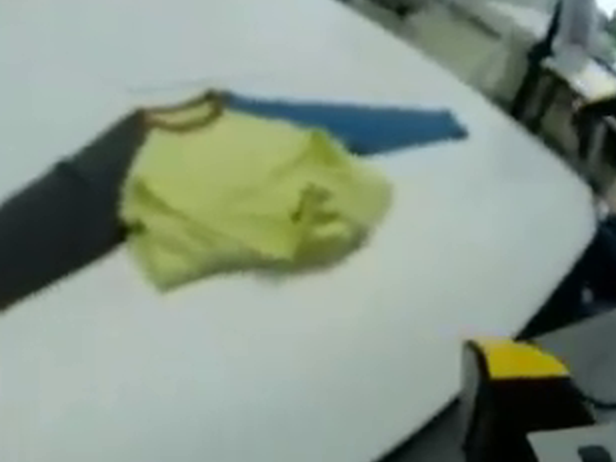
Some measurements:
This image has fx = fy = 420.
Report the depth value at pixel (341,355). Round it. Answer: 39 centimetres.
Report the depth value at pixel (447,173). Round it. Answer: 64 centimetres.
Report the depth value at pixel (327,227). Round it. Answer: 44 centimetres.
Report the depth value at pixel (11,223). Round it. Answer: 36 centimetres.
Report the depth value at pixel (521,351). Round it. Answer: 11 centimetres.
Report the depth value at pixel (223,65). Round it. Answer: 70 centimetres.
